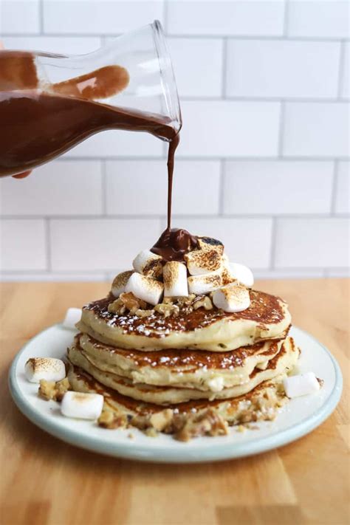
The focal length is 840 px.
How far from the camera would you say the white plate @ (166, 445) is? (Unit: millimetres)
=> 474 millimetres
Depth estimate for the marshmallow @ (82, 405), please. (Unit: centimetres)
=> 49.9 centimetres
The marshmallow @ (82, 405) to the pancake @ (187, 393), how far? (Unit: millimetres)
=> 67 millimetres
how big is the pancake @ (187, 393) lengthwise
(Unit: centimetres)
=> 13.9 centimetres
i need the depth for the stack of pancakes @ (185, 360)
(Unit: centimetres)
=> 52.4 centimetres
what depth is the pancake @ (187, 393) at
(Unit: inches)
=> 20.5 inches
